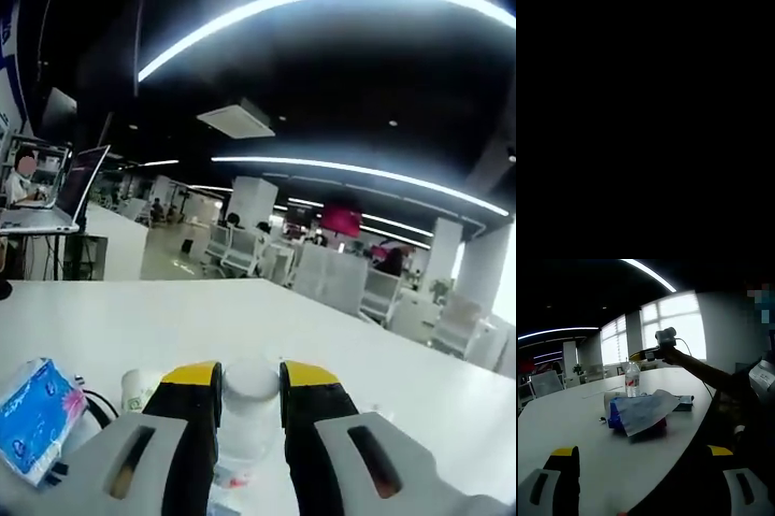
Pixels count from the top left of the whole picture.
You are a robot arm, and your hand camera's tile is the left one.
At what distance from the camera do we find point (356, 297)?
132.9 centimetres

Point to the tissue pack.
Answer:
(28, 415)

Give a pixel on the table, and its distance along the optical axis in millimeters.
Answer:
[203,317], 559 millimeters

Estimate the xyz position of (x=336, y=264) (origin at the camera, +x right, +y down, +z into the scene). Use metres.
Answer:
(0.506, 0.044, 1.423)

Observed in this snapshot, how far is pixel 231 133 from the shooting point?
3.39 metres

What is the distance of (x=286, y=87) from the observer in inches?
83.92

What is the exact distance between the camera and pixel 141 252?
197.8cm

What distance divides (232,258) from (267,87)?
2380mm

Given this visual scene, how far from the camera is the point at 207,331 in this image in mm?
493

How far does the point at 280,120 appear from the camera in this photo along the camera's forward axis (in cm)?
289.5

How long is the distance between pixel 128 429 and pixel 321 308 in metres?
0.96

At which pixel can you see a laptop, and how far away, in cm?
[77, 187], 50.3 cm

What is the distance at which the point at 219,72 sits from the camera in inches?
80.28

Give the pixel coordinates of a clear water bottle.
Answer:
(250, 401)

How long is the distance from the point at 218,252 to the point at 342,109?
8.878 ft

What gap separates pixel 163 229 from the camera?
4.51 m

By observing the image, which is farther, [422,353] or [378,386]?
[422,353]

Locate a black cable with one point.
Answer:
(98, 413)

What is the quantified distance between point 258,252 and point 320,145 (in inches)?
80.83

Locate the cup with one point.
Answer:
(140, 387)

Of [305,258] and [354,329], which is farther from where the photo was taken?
[305,258]

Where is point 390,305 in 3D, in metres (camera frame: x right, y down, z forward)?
(1.484, 0.522, 2.197)

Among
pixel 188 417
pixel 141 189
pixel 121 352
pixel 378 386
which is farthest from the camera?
pixel 141 189
